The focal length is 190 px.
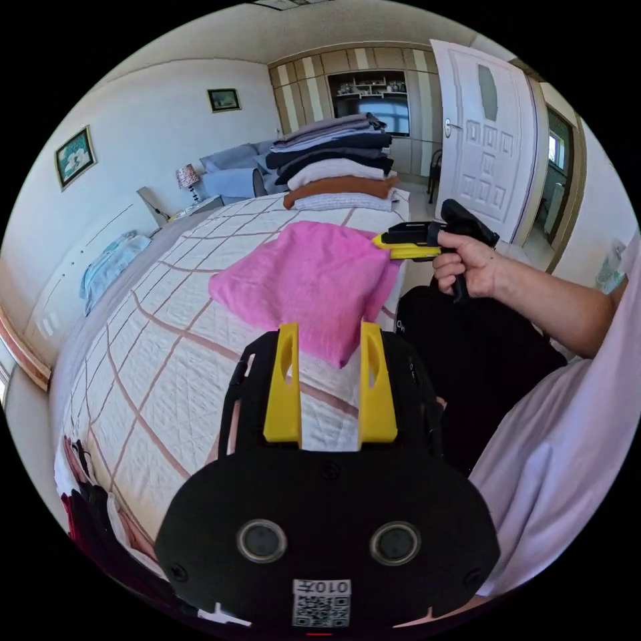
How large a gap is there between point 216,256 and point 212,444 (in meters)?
0.512

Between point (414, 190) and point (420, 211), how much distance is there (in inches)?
37.06

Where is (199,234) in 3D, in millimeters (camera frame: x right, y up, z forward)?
(-565, 426, 691)

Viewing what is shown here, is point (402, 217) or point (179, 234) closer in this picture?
point (402, 217)

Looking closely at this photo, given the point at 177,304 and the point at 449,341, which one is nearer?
the point at 449,341

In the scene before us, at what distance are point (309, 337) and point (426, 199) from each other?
2892 mm

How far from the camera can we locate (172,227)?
3.473 ft

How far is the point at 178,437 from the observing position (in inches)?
7.62

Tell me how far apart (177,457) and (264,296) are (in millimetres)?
281

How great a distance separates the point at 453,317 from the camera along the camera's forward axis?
310mm

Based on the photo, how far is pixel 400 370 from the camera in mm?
84

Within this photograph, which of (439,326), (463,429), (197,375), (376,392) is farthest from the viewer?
(439,326)

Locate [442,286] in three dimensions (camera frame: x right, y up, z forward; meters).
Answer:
(0.176, 0.060, 0.240)

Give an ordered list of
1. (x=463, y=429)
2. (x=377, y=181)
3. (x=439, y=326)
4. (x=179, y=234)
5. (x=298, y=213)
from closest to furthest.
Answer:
(x=463, y=429), (x=439, y=326), (x=377, y=181), (x=298, y=213), (x=179, y=234)

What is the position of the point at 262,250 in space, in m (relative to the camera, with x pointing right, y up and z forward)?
(-0.129, 0.163, 0.369)

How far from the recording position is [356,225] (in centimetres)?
45.3

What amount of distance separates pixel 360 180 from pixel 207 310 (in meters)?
0.538

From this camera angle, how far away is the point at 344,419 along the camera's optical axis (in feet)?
0.719

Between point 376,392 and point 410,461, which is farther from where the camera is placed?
point 376,392

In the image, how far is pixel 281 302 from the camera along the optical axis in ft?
0.950

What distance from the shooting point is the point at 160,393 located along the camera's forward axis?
24.0 cm

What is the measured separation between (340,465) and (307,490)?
0.041 ft

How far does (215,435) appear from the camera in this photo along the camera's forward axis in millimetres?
195
